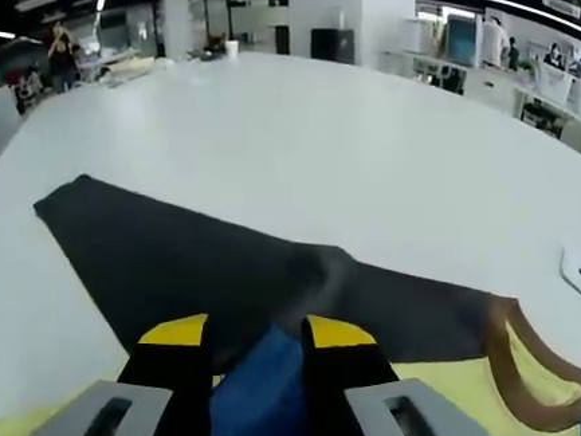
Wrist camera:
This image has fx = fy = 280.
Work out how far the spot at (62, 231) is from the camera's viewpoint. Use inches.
Close to 8.5 in.
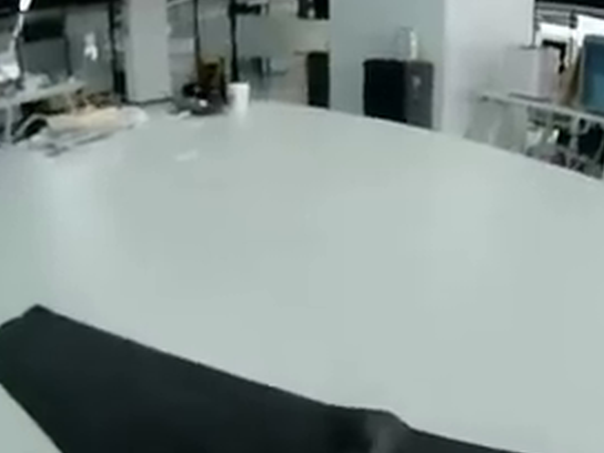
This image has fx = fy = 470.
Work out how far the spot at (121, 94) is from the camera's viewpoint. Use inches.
Close to 248.3 in.
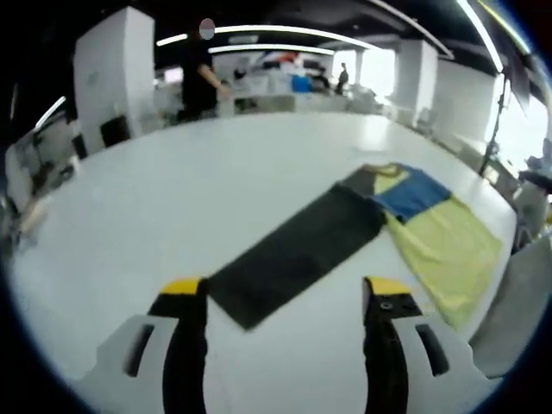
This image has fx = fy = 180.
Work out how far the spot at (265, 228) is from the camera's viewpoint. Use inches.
Close to 11.3 in.
